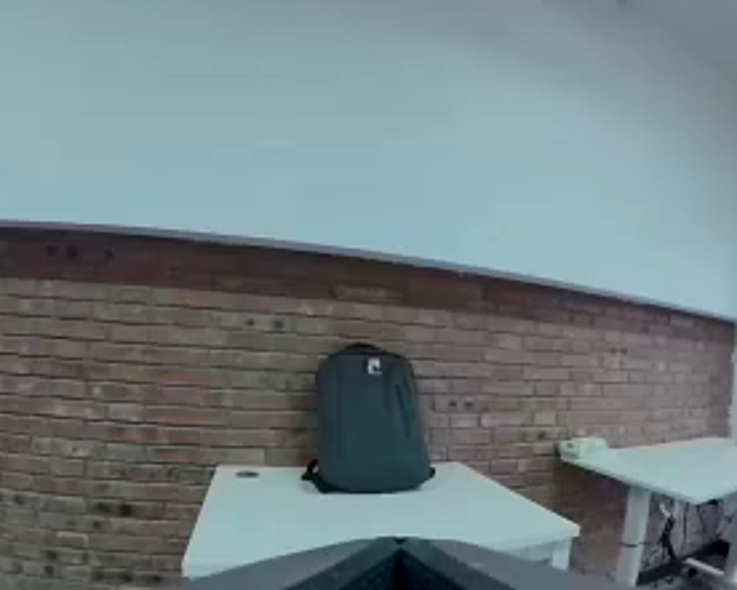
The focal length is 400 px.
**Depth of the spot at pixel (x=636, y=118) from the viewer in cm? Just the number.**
157

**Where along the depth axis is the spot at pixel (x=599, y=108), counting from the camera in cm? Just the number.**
150

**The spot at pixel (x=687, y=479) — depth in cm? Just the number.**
97

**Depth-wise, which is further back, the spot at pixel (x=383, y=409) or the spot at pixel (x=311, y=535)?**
spot at pixel (x=383, y=409)

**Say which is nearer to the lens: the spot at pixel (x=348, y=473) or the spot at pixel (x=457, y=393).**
spot at pixel (x=348, y=473)

